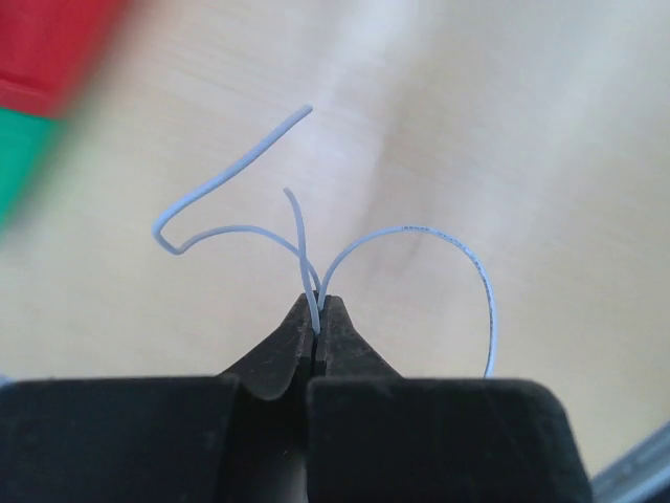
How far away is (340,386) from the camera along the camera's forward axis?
3.4 cm

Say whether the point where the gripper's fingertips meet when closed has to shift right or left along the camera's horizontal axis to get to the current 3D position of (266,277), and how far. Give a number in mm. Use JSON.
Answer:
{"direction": "left", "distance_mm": 40}

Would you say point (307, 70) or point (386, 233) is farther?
point (386, 233)

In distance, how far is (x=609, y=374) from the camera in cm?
24.2

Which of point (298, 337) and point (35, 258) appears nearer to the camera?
point (298, 337)

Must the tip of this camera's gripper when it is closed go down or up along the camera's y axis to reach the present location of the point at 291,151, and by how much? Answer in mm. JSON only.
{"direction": "up", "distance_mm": 73}

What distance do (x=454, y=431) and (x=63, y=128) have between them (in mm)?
284

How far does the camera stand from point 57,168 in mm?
254

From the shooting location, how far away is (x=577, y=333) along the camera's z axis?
23.3 centimetres

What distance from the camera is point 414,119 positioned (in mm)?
197

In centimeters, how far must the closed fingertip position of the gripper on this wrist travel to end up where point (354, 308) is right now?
10.9

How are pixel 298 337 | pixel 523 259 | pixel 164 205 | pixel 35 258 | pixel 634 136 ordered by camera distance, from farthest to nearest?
pixel 35 258, pixel 164 205, pixel 523 259, pixel 634 136, pixel 298 337

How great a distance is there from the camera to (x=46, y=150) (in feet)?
0.82

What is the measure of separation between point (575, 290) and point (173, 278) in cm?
24.8

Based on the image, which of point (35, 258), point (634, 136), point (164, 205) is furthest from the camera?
point (35, 258)

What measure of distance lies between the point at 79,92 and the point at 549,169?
0.828 feet

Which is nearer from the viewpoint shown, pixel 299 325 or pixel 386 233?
pixel 299 325

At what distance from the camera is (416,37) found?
181 mm

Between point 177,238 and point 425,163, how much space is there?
16.1cm

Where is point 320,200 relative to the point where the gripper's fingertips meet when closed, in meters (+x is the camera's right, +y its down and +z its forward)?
(-0.004, -0.048, 0.078)

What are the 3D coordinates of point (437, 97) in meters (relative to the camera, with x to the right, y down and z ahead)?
(0.046, -0.074, 0.191)

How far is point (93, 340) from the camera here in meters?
0.33

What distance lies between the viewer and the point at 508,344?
24.6cm

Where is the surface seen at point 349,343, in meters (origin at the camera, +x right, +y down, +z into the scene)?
(0.003, 0.020, 0.096)

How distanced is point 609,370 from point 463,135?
6.57 inches

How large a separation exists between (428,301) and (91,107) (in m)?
0.22

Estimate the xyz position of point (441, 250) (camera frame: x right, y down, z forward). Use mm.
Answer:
(57, -4, 226)
